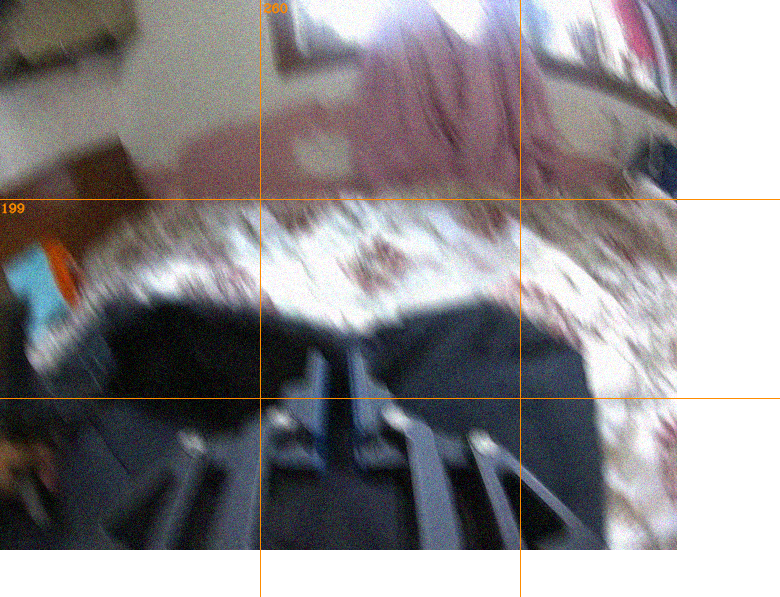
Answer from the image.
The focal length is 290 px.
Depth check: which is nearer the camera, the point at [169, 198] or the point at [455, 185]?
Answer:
point at [455, 185]
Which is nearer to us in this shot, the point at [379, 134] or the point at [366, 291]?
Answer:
point at [366, 291]
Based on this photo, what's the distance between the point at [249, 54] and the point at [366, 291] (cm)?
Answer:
97.8
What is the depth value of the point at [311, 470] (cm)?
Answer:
6.0
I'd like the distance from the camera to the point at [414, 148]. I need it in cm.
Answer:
80.0
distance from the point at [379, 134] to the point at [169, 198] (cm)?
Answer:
102.7
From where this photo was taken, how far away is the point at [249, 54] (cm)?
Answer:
78.8
